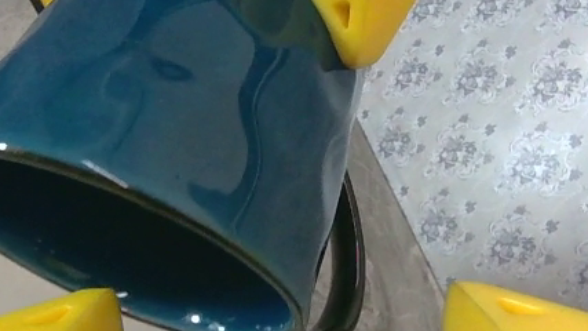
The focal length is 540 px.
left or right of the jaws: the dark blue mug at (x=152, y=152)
left

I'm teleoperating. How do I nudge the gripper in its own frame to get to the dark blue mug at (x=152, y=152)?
left 0.022 m, up 0.027 m, forward 0.008 m

